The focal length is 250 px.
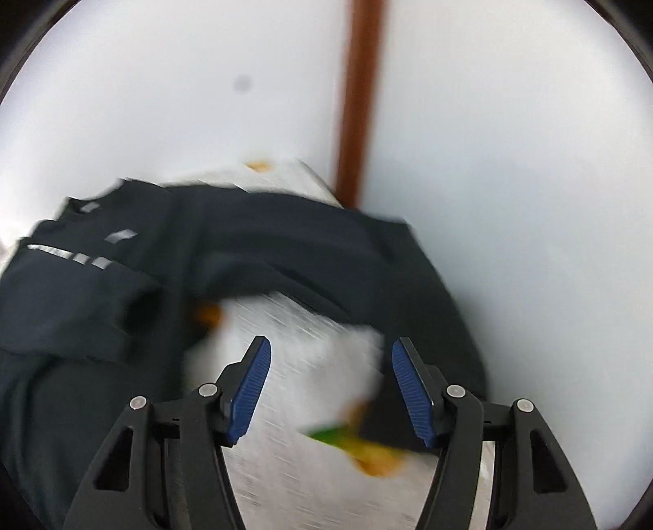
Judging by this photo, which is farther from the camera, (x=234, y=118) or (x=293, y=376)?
(x=234, y=118)

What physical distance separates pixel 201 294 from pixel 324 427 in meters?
0.16

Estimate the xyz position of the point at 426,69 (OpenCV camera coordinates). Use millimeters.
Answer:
(129, -282, 237)

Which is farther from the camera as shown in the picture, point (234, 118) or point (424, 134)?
point (234, 118)

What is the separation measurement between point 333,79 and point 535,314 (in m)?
0.53

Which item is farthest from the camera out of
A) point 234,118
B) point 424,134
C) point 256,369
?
point 234,118

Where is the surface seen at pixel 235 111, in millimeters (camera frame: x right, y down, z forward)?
(-184, -314, 377)

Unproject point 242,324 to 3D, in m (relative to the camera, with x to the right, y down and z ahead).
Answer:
(-0.084, 0.046, 0.221)

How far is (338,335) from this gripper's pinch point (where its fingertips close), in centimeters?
9.6

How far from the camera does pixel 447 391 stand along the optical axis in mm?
69

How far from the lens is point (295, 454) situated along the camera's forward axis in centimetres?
14.4

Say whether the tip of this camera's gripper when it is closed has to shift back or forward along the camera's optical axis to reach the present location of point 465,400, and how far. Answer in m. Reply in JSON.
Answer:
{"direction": "back", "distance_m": 0.065}

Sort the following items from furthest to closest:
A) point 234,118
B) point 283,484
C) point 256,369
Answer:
point 234,118 > point 283,484 > point 256,369

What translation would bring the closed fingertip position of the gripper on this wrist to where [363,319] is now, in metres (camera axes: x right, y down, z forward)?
(0.026, 0.002, 0.086)

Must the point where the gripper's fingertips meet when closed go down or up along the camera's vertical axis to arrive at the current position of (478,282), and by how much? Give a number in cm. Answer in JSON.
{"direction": "up", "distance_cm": 2.8}

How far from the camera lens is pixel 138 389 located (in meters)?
0.14

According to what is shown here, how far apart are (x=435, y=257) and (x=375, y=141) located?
0.770ft

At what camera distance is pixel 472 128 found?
0.695 feet

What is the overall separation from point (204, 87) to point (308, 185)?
287mm

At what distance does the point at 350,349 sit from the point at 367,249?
0.10 m

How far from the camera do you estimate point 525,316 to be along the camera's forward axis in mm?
199

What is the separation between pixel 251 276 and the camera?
22.5 cm

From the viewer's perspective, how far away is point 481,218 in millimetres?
239

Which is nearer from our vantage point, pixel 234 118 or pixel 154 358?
pixel 154 358

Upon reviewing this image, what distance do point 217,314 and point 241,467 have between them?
0.471ft

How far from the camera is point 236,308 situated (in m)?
0.23

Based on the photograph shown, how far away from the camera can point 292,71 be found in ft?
1.18
